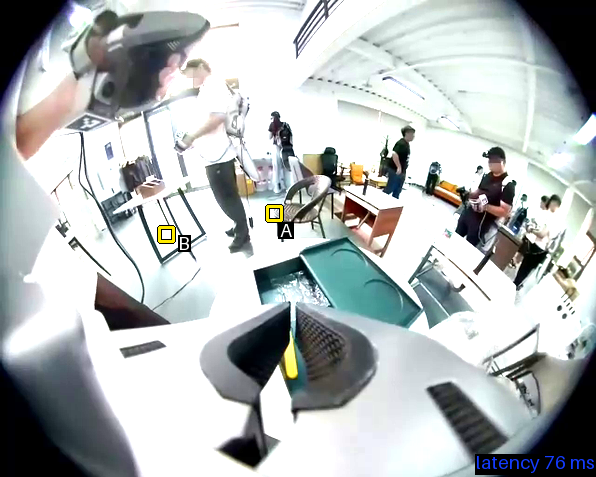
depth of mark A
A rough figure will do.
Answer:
129 cm.
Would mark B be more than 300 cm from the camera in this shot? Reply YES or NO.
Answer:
NO.
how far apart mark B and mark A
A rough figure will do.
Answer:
184 cm.
